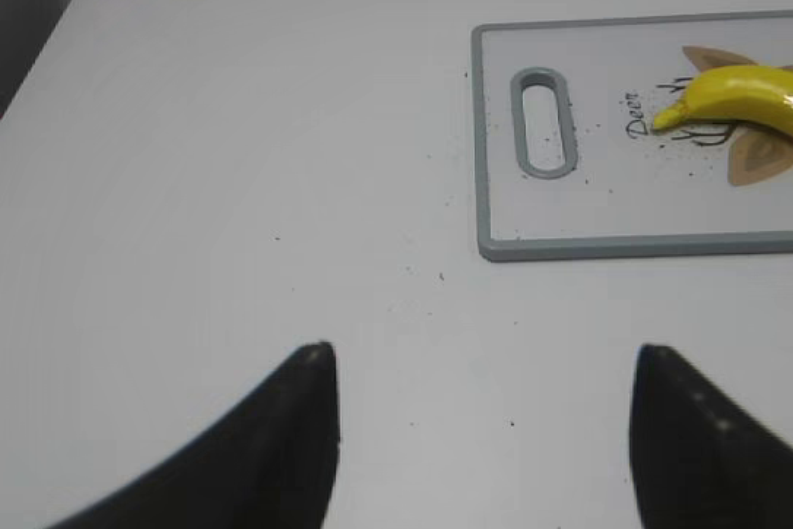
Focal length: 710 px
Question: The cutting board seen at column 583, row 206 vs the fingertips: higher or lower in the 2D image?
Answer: Higher.

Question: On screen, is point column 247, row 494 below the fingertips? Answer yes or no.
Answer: Yes.

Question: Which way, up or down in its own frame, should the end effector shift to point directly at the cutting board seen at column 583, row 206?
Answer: Down.

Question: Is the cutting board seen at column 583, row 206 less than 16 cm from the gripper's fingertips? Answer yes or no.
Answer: No.

